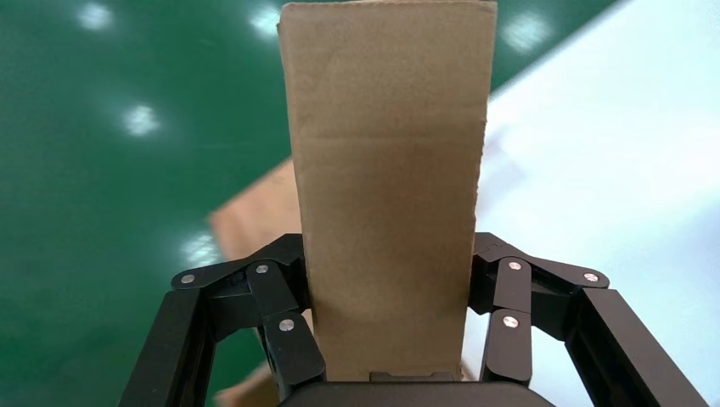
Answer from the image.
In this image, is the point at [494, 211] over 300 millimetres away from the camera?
yes
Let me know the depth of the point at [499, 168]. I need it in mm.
657 millimetres
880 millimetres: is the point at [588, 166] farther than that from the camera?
no
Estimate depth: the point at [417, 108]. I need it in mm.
104 millimetres
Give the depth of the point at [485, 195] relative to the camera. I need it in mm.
660 millimetres
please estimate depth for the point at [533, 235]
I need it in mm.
637 millimetres
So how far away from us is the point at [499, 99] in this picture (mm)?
664 millimetres
